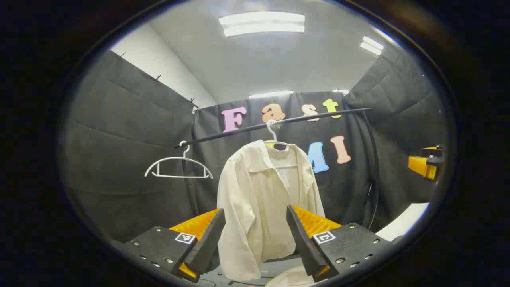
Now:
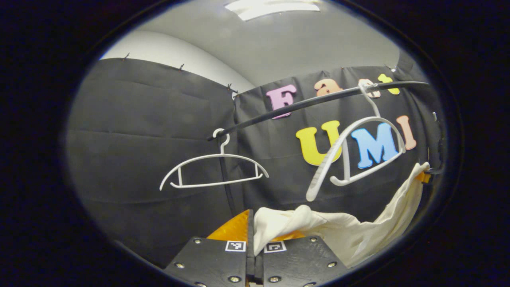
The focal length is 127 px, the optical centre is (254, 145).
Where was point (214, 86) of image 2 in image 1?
[179, 100]
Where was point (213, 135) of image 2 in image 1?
[180, 144]
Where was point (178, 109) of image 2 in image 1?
[150, 118]
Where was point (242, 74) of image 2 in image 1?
[207, 88]
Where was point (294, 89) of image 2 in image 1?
[244, 111]
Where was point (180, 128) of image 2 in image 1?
[150, 135]
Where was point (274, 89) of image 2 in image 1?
[228, 109]
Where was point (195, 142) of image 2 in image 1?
[160, 148]
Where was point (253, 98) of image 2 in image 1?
[210, 115]
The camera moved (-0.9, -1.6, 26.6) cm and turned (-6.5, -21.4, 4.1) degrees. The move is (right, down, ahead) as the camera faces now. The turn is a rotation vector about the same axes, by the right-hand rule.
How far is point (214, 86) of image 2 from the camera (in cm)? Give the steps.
Same point in image 1: (179, 100)
Lens distortion: too large to triangulate
Depth by eye ≈ 123.8 cm
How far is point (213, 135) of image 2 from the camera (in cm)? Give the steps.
Same point in image 1: (180, 144)
Lens distortion: too large to triangulate
Depth by eye ≈ 43.7 cm
